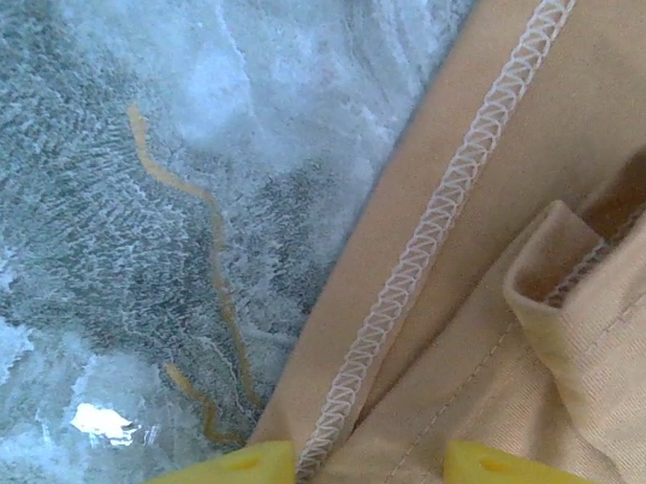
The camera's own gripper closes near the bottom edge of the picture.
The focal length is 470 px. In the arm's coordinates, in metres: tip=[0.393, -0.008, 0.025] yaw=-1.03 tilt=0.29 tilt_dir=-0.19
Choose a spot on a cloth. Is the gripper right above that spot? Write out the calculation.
Cloth: pixel (597, 363)
Spot straight below the gripper: (366, 460)
Error right in the image ~ 0.037 m
Error up in the image ~ 0.026 m
Image right, in the arm's axes = (cos(yaw), sin(yaw)) = (cos(-1.03), sin(-1.03)) = (0.515, -0.857)
Image up, in the arm's axes = (-sin(yaw), cos(yaw)) = (0.857, 0.515)
Move = error right * image right + error up * image up = 0.037 * (0.515, -0.857) + 0.026 * (0.857, 0.515) = (0.041, -0.018) m
Target = tip + move = (0.393, -0.008) + (0.041, -0.018) = (0.434, -0.026) m
Distance to move = sqrt(0.041**2 + (-0.018)**2) = 0.045 m
Lined up (within 0.02 m)? 0.045 >= 0.02, so no
